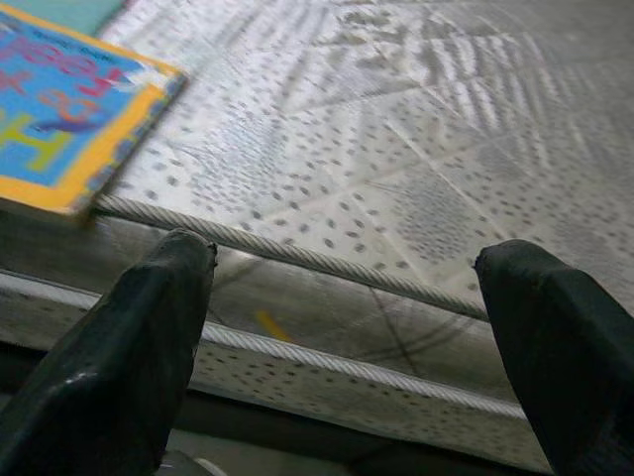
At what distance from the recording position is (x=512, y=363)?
0.280ft

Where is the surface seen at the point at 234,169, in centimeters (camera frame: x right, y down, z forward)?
(-6.2, -4.9, 30.1)

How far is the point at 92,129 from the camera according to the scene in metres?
0.285

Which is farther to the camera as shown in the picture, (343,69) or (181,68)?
(343,69)

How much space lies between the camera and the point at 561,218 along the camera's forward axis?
0.373 metres

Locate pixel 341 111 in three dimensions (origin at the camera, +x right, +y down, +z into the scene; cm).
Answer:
(2.3, -11.7, 38.5)

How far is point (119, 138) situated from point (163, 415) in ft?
0.866

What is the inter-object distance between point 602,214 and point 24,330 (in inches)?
21.20

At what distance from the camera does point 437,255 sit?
0.300 metres

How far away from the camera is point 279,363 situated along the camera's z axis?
0.298m

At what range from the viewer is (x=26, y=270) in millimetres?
269

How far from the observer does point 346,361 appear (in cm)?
29.0

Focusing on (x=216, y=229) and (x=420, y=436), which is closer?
(x=216, y=229)

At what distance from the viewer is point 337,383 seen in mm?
304

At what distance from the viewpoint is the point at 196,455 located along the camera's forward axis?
532 mm

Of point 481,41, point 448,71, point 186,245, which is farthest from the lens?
point 481,41

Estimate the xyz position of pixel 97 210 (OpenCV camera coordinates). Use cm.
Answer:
(-13.8, -1.5, 25.4)

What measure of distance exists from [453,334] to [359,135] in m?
0.192

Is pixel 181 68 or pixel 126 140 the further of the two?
pixel 181 68

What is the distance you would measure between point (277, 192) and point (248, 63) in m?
0.172

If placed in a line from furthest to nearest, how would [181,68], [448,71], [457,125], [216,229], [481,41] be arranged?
[481,41], [448,71], [457,125], [181,68], [216,229]

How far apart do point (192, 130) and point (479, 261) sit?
0.890ft

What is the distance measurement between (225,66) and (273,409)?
1.073ft
